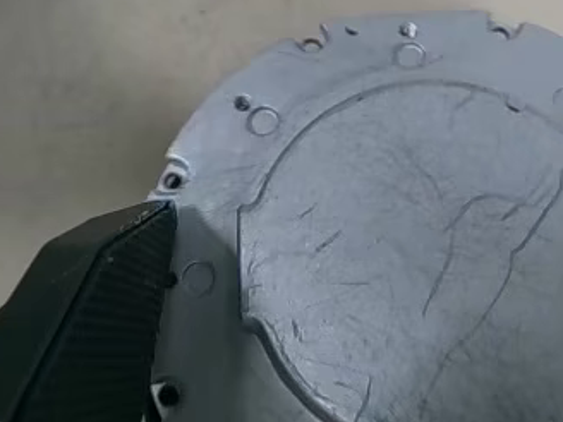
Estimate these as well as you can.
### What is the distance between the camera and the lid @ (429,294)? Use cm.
approximately 9.0 cm

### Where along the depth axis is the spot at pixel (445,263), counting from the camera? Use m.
approximately 0.091 m

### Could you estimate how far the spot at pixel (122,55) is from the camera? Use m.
approximately 0.159 m

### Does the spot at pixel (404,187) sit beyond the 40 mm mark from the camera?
yes

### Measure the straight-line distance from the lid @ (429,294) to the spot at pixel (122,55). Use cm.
approximately 10.1 cm

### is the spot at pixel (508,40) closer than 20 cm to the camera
yes

